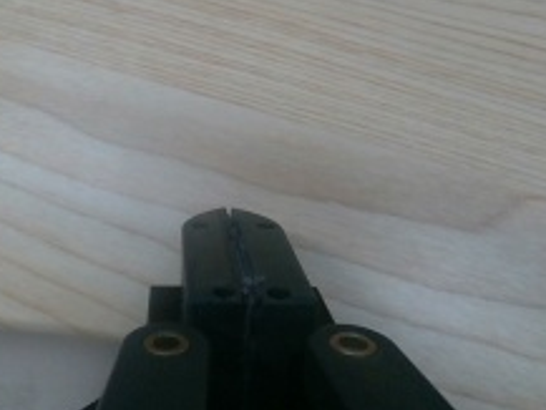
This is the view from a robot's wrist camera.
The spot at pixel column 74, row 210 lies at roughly 4.6 inches from the camera.
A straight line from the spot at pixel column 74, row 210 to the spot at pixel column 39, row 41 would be 2.0 inches long.
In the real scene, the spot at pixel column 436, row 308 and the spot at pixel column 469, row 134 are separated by 1.7 inches, point to point.
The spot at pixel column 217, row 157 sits 5.0 inches from the camera.
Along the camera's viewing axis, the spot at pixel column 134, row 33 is 5.5 inches out.
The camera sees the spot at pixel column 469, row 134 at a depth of 5.4 inches.
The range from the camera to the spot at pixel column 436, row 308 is 4.6 inches.
